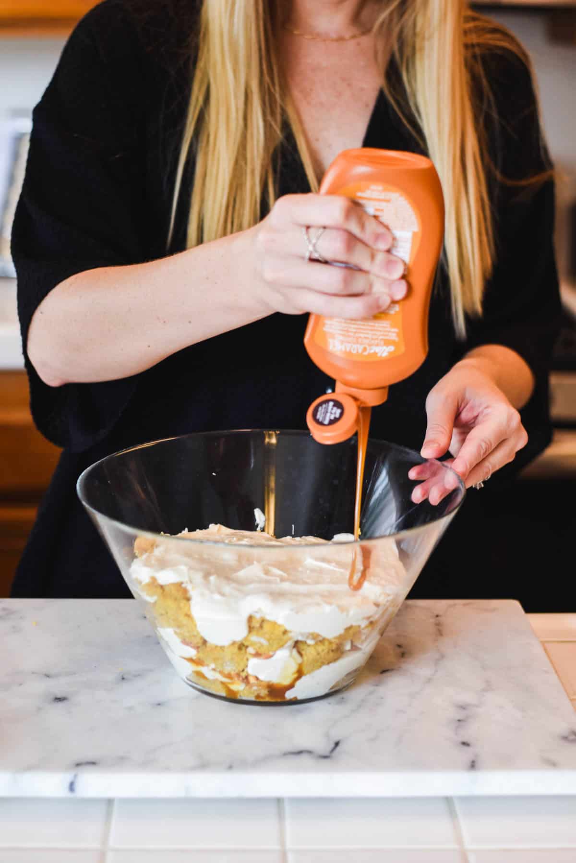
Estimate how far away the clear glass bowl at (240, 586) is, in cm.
70.4
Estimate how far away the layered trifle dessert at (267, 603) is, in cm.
70.1
